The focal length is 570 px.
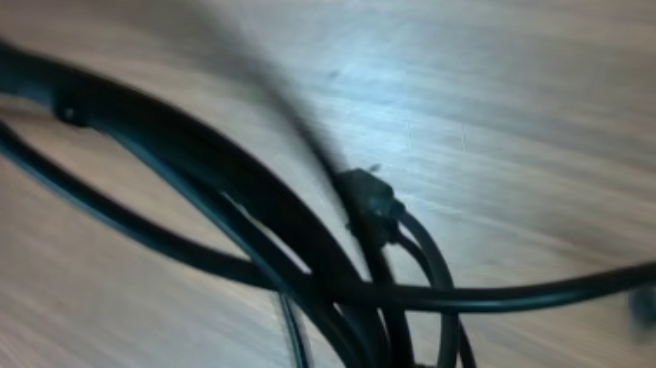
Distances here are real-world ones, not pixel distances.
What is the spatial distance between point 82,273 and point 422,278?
0.912 feet

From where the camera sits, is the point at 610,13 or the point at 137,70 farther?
the point at 137,70

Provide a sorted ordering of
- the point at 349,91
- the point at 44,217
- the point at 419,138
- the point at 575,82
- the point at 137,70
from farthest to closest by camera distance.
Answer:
the point at 44,217
the point at 137,70
the point at 349,91
the point at 419,138
the point at 575,82

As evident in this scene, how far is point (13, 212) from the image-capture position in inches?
19.84

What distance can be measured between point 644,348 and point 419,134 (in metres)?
0.152

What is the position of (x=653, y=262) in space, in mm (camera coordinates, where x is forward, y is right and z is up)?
(234, 145, -35)

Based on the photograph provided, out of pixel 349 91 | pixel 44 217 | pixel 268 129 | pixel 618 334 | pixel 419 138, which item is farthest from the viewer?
pixel 44 217

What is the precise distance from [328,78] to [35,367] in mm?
331

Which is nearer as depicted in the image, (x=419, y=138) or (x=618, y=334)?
(x=618, y=334)

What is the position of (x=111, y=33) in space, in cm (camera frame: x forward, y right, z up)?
(45.8, -16.4, 11.6)

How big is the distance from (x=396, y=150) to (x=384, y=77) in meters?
0.043

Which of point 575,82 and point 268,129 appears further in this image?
point 268,129

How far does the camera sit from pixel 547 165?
264 millimetres

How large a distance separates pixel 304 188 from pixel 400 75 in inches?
3.46

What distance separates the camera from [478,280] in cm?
27.8

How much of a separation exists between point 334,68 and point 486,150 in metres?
0.109

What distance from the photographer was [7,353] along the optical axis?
0.489m

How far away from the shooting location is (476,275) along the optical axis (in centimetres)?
27.9

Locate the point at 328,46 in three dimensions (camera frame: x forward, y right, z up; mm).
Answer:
(343, 2, 83)

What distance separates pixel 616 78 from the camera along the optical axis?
0.819ft

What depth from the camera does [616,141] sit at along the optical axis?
0.247 metres

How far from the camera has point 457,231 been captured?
28.7cm

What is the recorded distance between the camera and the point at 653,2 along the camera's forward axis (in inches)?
9.60
